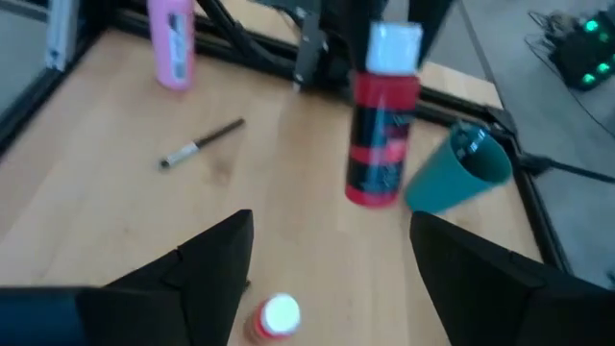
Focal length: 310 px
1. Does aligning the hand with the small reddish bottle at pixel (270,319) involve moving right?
Nope
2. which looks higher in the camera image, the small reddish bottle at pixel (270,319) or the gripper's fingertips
The gripper's fingertips
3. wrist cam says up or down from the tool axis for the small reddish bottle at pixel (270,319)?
down
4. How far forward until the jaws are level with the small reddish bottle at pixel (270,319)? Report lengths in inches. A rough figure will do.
3
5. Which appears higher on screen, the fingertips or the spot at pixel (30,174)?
The spot at pixel (30,174)
